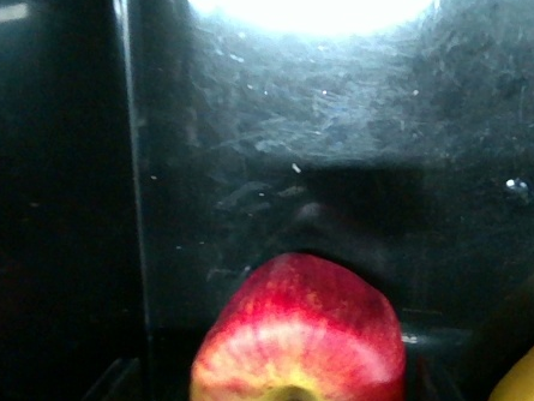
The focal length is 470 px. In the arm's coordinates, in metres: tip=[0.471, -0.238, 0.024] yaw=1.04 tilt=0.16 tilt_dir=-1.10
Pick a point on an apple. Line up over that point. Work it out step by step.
Apple: pixel (300, 363)
Where the gripper would land: (281, 367)
Offset right in the image ≈ 0.011 m
Offset up in the image ≈ 0.023 m
Image right, in the arm's axes = (cos(yaw), sin(yaw)) = (cos(1.04), sin(1.04)) = (0.506, 0.862)
Image up, in the arm's axes = (-sin(yaw), cos(yaw)) = (-0.862, 0.506)
Move = offset right * image right + offset up * image up = 0.011 * (0.506, 0.862) + 0.023 * (-0.862, 0.506) = (-0.014, 0.021) m
Goal = tip + move = (0.471, -0.238) + (-0.014, 0.021) = (0.457, -0.217) m
Distance to move = sqrt((-0.014)^2 + 0.021^2) = 0.025 m
Lined up to begin with (within 0.02 m)? 0.025 >= 0.02, so no
